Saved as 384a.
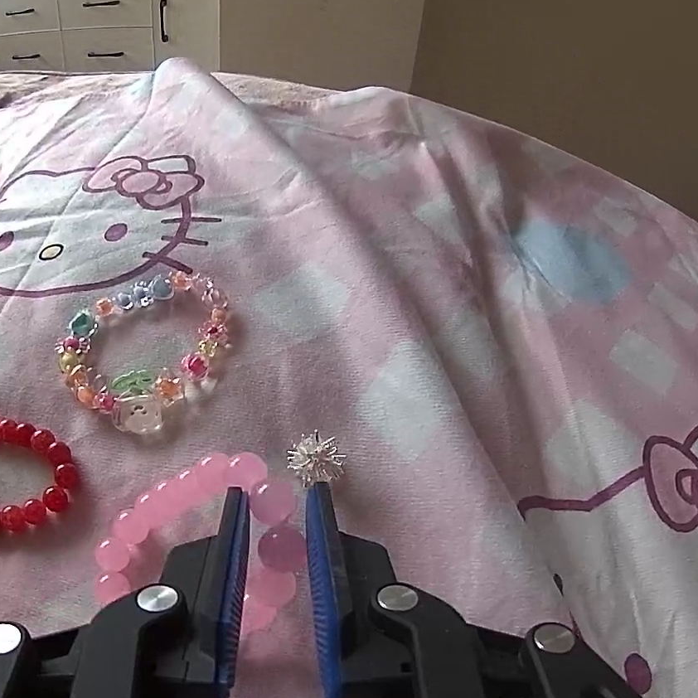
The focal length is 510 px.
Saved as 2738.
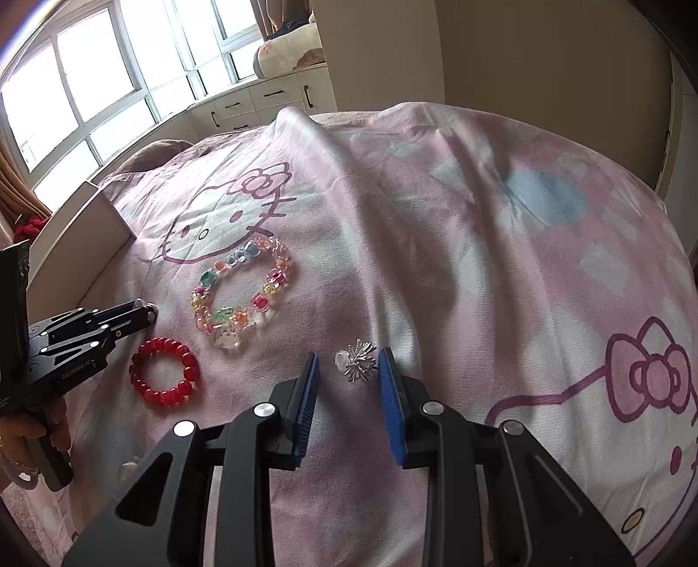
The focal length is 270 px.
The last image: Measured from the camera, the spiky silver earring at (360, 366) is 4.6 inches away.
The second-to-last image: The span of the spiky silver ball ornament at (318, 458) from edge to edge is 0.7 inches.
